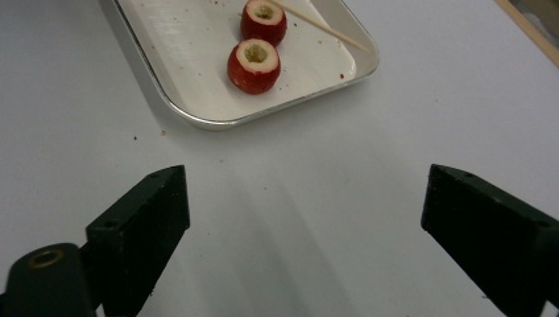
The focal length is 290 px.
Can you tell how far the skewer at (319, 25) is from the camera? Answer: roughly 21.9 centimeters
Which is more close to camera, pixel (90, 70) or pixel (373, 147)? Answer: pixel (90, 70)
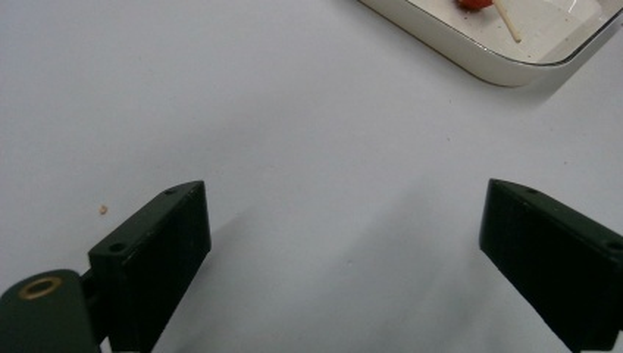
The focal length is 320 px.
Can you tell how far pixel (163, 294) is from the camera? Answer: roughly 7.0 centimeters
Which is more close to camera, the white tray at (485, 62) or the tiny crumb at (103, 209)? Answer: the tiny crumb
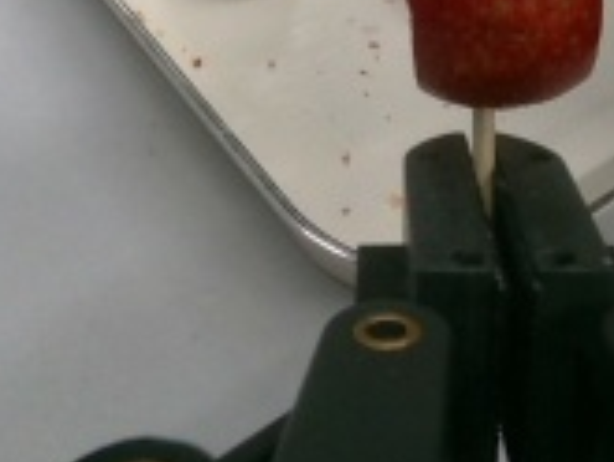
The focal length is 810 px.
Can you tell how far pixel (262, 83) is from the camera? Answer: roughly 17.1 centimeters
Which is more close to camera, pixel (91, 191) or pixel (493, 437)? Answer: pixel (493, 437)
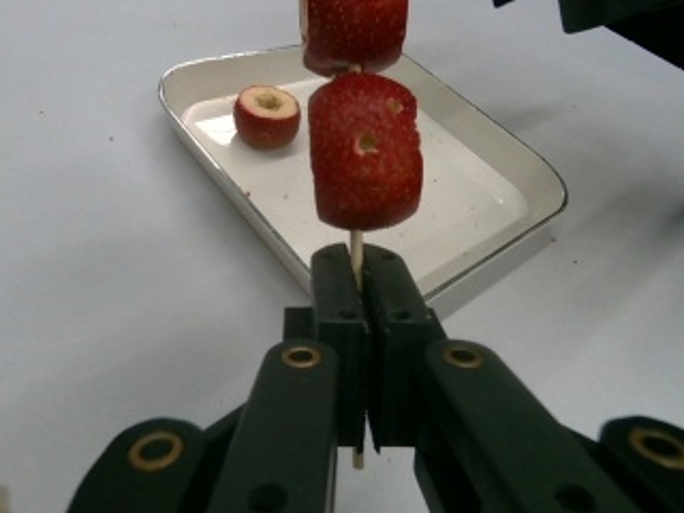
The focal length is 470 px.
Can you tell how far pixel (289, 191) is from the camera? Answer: roughly 19.3 centimeters
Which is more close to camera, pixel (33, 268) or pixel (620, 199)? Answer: pixel (33, 268)
